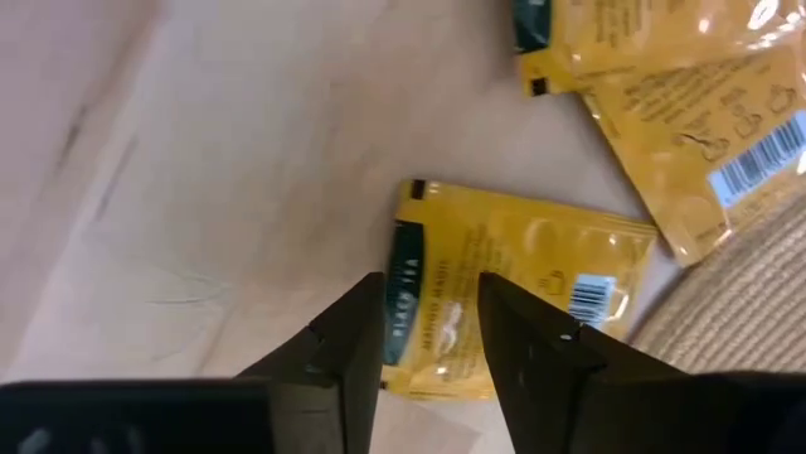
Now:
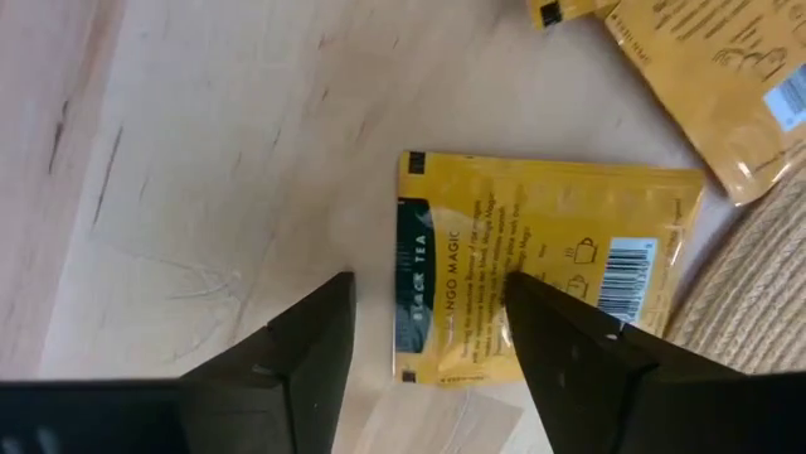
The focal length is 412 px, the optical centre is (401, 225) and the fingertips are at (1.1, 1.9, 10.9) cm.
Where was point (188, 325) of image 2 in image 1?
[172, 330]
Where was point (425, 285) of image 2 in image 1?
[409, 305]
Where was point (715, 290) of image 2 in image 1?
[657, 337]
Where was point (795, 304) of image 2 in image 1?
[721, 355]
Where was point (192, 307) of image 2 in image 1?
[177, 312]
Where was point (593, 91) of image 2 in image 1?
[572, 154]
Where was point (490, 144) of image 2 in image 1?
[484, 181]
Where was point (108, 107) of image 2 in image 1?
[125, 119]
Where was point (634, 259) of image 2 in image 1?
[595, 294]
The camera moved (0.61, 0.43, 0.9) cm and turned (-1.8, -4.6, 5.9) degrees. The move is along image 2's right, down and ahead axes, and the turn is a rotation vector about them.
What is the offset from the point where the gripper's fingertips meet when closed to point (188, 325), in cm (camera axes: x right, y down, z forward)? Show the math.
In image 1: (172, 330)
Lens distortion: small
With the camera's turn undone = (172, 330) rotated by (1.8, 4.6, -5.9) degrees = (226, 333)
Shift in x = 226 − 188 = 38 px
Pixels from centre = 226 − 401 = -175 px
Depth = (focal length × move right − pixels from centre × move ahead) / shift = (412 × 0.61 − (-175) × 0.9) / 38 = (251.32 − (-157.5)) / 38 = 408.82 / 38 = 10.8 cm
Right of the camera = (x − centre x) × depth / focal length = (188 − 401) × 10.8 / 412 = -5.6 cm
Down from the camera = (y − centre y) × depth / focal length = (325 − 225) × 10.8 / 412 = 2.6 cm
From the fingertips = (right, down, depth) − fingertips = (-5.6, 2.6, 10.8) − (1.1, 1.9, 10.9) = (-6.7, 0.7, -0.1) cm
Would the fingertips close on that exact spot? no
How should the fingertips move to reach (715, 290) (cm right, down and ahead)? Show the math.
In image 1: (657, 337)
Lens distortion: small
With the camera's turn undone = (657, 337) rotated by (1.8, 4.6, -5.9) degrees = (713, 299)
Shift in y = 299 − 290 = 9 px, too small to triangulate
Depth by eye ≈ 11.2 cm
Right of the camera ≈ 8.7 cm
Down from the camera ≈ 1.8 cm
From the fingertips = (right, down, depth) − fingertips = (8.7, 1.8, 11.2) − (1.1, 1.9, 10.9) = (7.6, -0.1, 0.3) cm
Would the fingertips close on that exact spot? no
